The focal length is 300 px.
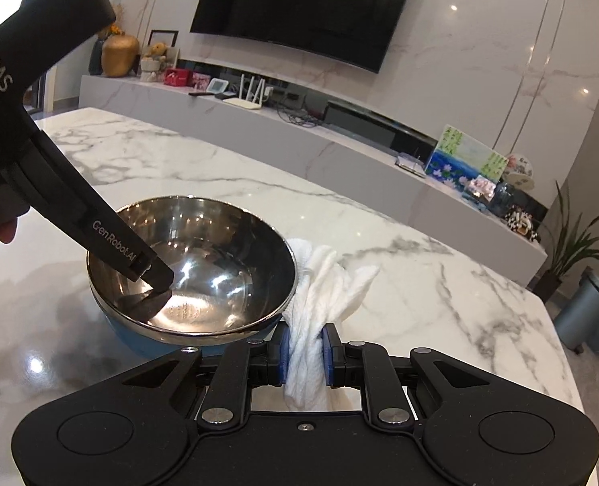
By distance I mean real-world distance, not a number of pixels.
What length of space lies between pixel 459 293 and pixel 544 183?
1478 millimetres

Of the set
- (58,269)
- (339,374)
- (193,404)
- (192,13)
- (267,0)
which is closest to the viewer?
(193,404)

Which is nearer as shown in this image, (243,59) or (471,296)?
(471,296)

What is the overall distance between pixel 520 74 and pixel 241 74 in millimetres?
1582

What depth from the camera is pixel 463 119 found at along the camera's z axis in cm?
129.6

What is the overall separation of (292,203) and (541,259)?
1.46 metres

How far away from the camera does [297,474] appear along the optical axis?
1.56 inches

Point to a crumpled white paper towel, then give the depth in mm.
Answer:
[329,280], 157 mm

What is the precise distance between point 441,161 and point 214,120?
122.6cm

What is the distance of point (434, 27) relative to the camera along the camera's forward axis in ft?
3.69

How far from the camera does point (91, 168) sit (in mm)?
350

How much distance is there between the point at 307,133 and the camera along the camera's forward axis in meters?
1.38

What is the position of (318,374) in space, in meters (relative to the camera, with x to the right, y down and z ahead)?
(0.008, 0.054, 0.116)

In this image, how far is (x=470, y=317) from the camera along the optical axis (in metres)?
0.32

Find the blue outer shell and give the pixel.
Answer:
[135,338]

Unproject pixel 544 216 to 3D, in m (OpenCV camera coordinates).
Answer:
(1.377, -0.172, 1.283)

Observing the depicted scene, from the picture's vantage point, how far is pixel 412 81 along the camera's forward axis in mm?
1307

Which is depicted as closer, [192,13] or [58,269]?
[58,269]

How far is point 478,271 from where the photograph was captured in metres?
0.44
